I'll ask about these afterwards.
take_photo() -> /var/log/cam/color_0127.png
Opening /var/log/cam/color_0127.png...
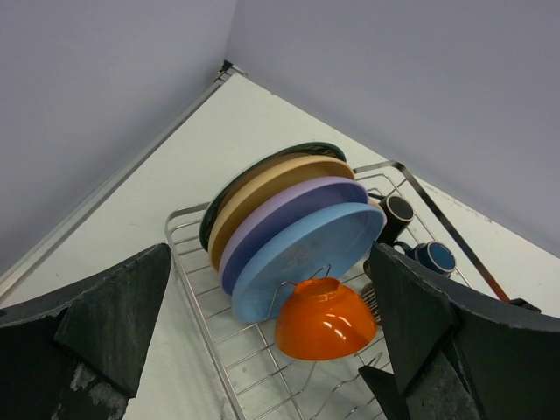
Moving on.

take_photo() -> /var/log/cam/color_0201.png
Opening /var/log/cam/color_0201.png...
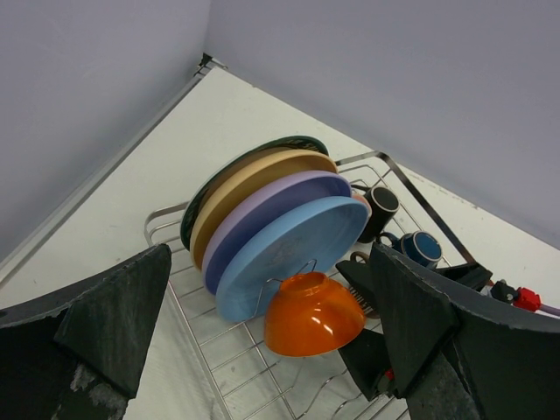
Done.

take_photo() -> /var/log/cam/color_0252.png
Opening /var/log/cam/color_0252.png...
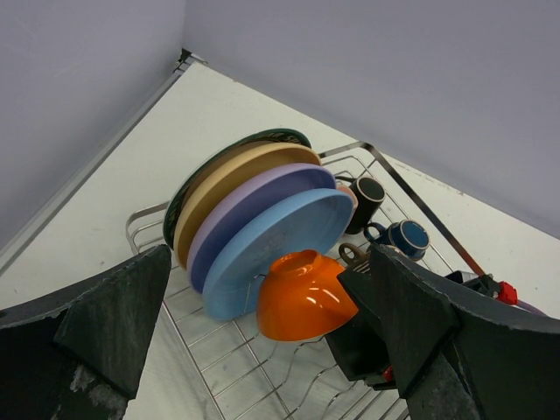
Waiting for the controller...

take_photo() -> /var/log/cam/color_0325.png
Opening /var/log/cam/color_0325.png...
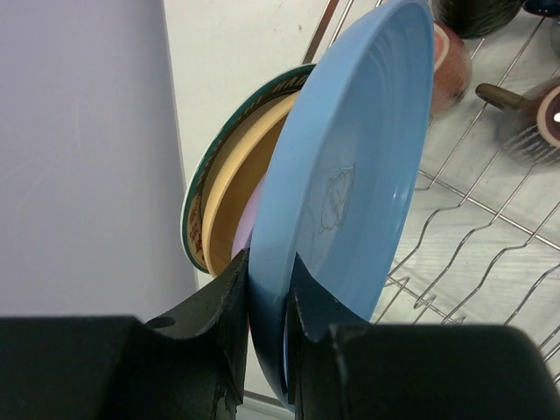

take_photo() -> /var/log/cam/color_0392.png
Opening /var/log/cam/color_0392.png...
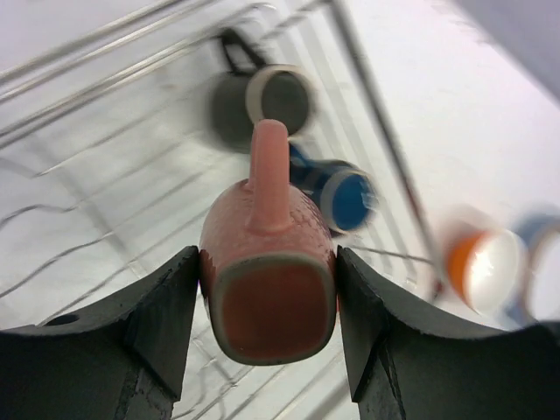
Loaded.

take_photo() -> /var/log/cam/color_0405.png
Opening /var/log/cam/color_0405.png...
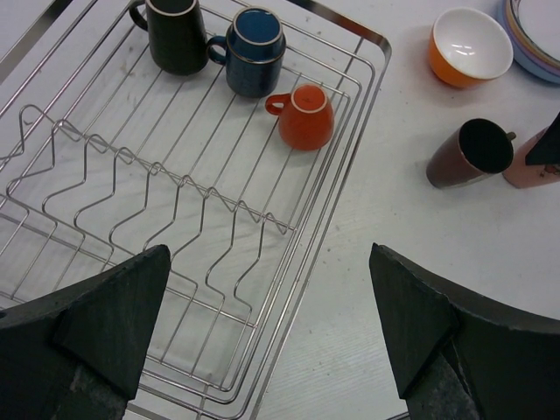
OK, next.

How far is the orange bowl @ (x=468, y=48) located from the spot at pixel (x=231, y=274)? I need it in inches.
18.3
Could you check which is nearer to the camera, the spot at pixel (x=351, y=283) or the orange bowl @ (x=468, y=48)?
spot at pixel (x=351, y=283)
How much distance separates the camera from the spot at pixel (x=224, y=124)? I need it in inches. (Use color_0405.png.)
16.4
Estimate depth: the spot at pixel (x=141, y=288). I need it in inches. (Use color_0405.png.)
4.7
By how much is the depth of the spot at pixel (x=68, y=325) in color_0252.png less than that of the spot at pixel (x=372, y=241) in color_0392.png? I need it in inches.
13.2
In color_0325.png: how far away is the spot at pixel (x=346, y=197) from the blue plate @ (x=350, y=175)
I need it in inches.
0.5
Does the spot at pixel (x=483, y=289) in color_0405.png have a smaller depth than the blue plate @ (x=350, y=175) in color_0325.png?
no
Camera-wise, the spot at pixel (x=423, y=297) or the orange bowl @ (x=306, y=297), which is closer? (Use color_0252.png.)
spot at pixel (x=423, y=297)
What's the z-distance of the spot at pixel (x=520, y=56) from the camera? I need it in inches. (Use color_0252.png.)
22.5
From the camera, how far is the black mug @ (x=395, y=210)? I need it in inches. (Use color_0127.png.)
19.7
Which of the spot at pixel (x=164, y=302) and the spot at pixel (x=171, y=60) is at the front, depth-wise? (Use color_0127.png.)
spot at pixel (x=164, y=302)
